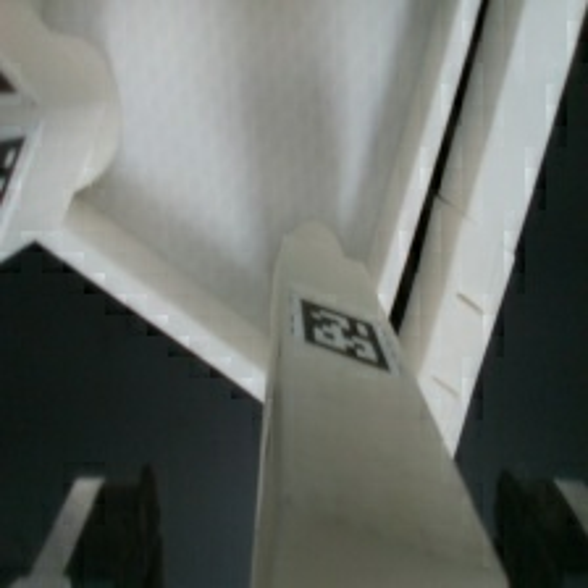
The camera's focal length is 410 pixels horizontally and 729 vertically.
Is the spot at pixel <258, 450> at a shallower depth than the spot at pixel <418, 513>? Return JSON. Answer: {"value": false}
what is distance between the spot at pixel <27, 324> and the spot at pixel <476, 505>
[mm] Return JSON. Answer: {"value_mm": 212}
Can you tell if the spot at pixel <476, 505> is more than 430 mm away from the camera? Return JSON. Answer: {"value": false}
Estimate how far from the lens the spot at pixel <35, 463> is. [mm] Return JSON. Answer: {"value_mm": 193}
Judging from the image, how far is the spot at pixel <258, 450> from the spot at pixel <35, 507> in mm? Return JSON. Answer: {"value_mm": 107}
